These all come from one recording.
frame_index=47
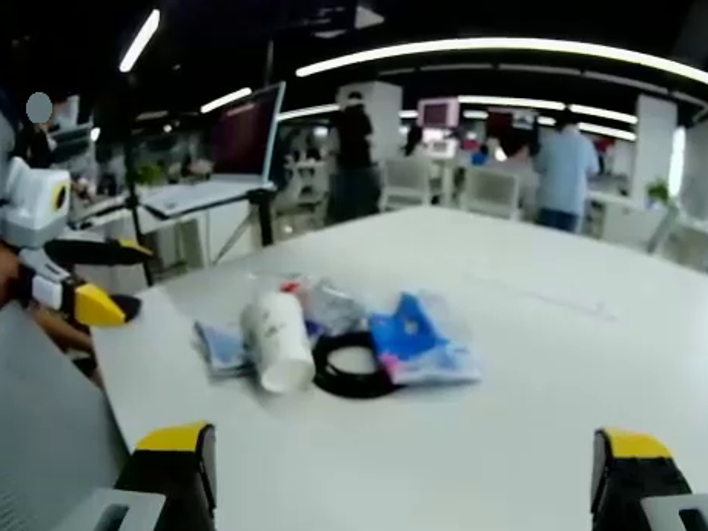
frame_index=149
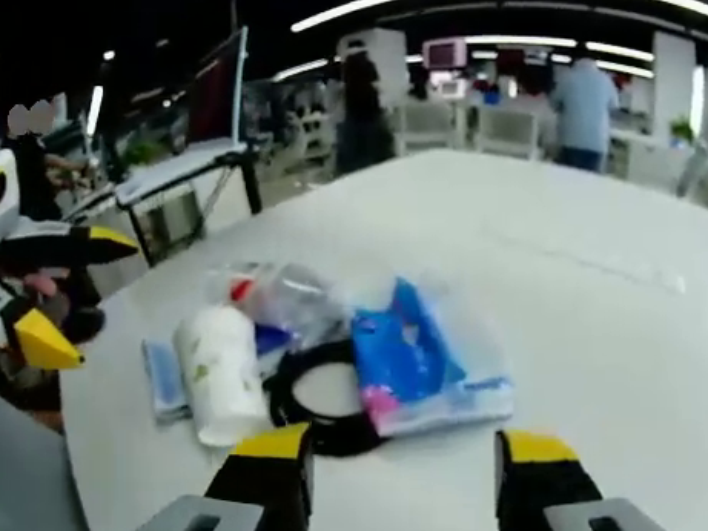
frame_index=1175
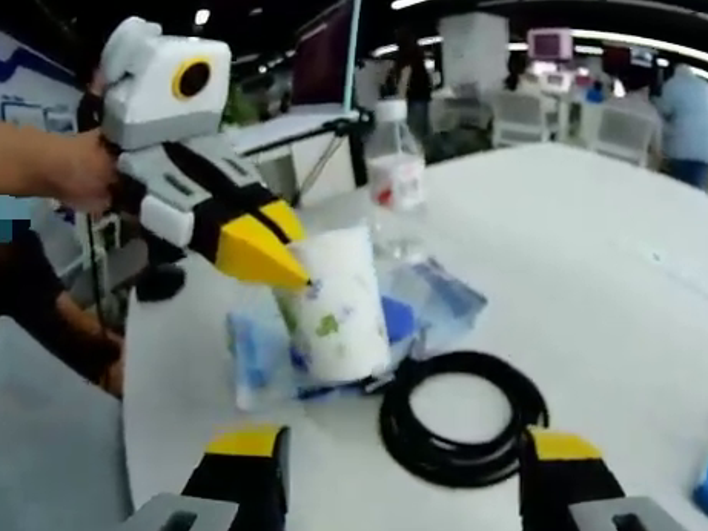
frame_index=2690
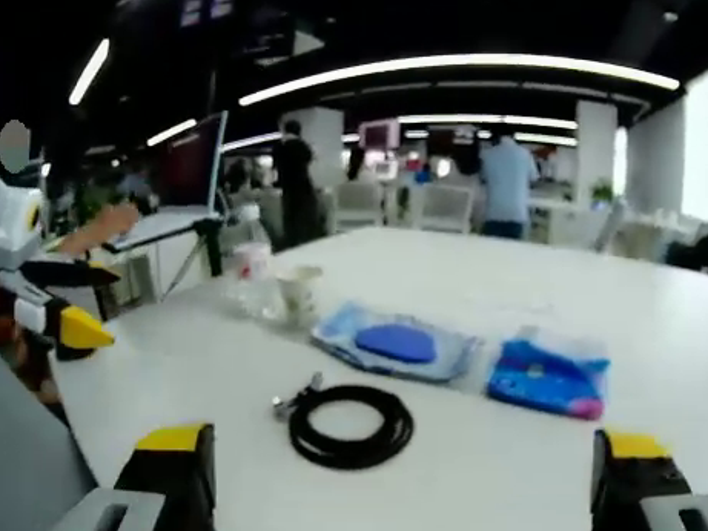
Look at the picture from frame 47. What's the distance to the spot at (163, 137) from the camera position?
435.5 centimetres
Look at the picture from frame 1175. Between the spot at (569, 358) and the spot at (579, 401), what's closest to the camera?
the spot at (579, 401)
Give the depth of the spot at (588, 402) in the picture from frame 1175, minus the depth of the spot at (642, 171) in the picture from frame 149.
-171.5 centimetres
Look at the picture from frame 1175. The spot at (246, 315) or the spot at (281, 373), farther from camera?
the spot at (246, 315)
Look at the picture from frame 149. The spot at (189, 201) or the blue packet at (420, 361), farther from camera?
the spot at (189, 201)
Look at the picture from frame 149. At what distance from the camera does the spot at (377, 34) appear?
438.0 centimetres
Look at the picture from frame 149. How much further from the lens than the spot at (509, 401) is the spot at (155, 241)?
180.7 centimetres
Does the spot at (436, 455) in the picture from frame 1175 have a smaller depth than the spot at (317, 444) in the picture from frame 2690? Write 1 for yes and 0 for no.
1
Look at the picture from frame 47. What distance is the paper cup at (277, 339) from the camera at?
29.2 centimetres
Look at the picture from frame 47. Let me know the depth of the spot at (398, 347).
33.3 centimetres
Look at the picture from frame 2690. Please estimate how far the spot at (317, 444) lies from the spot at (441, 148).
357.0 centimetres
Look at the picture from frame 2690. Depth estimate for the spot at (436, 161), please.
341.0 centimetres
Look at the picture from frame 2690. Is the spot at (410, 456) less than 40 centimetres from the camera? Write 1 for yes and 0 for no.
1
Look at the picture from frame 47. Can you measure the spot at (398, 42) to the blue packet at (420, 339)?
471.1 centimetres
